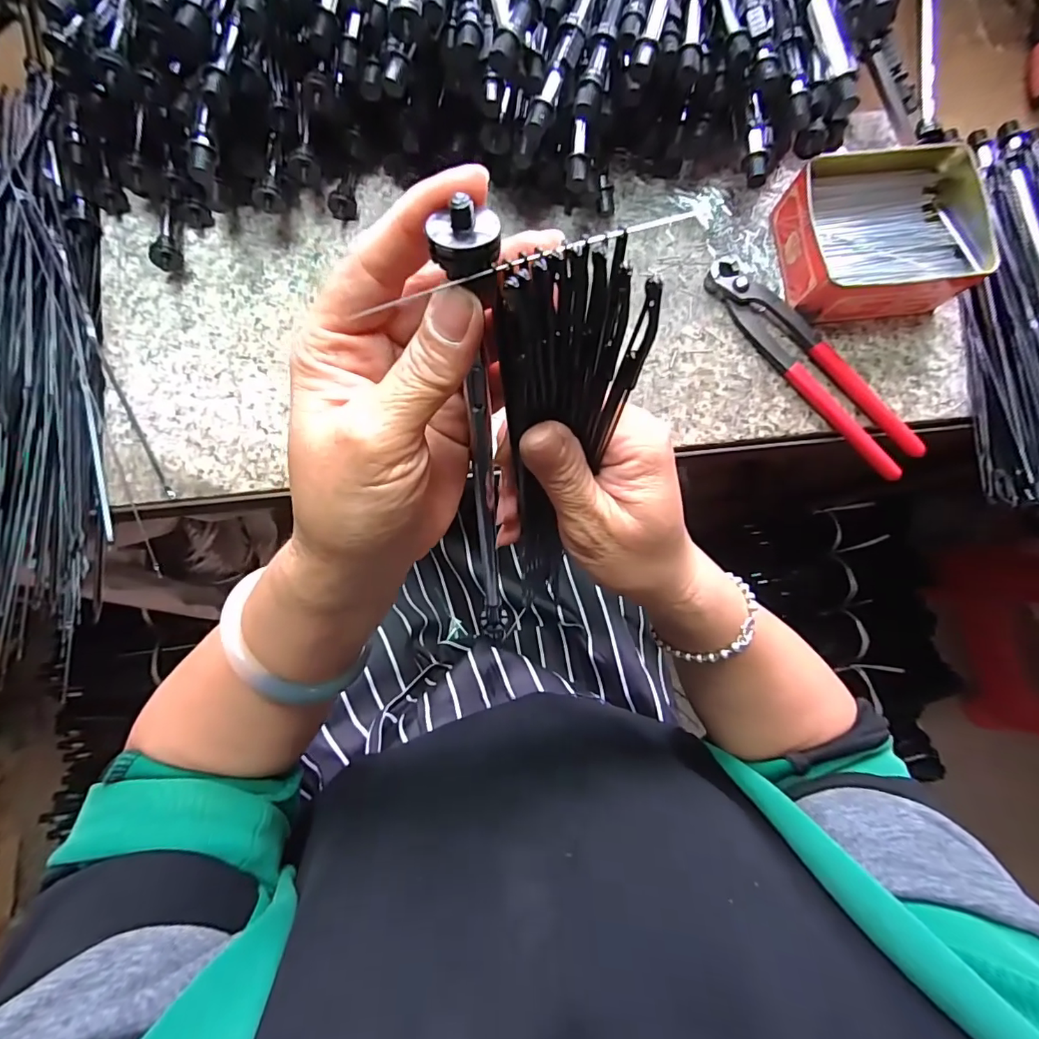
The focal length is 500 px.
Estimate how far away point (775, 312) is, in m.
0.350
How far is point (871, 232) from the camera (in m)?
0.332
